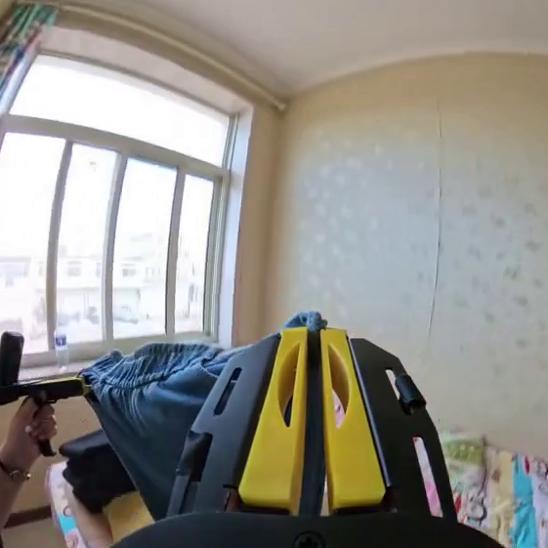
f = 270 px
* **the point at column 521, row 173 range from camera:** 44.8 in
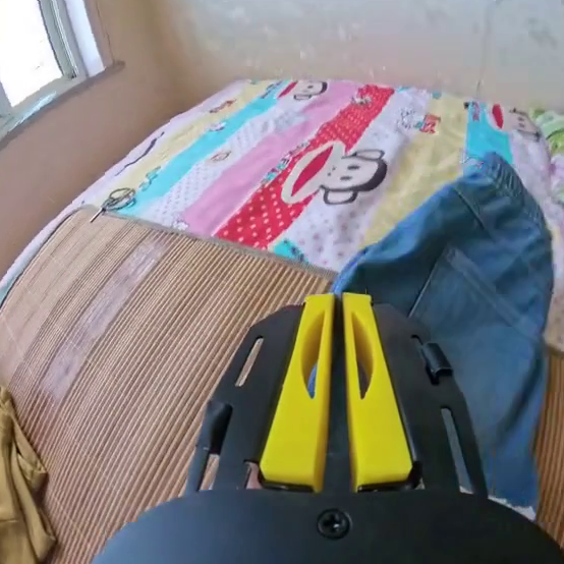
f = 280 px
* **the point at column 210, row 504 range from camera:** 1.8 in
